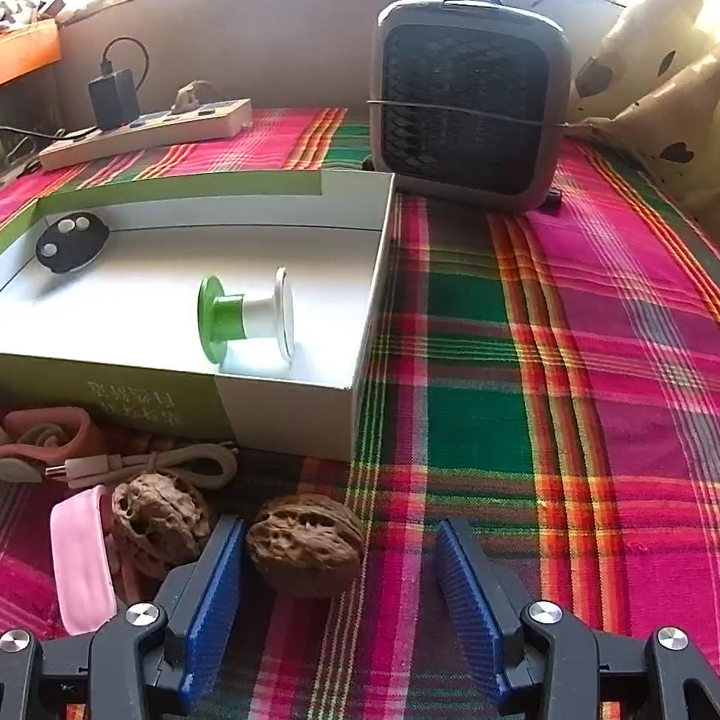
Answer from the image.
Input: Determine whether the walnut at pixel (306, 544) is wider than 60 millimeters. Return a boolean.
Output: False
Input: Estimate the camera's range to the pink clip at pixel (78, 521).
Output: Approximately 0.11 meters.
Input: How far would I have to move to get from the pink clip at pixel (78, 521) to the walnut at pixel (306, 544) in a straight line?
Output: Approximately 0.06 meters.
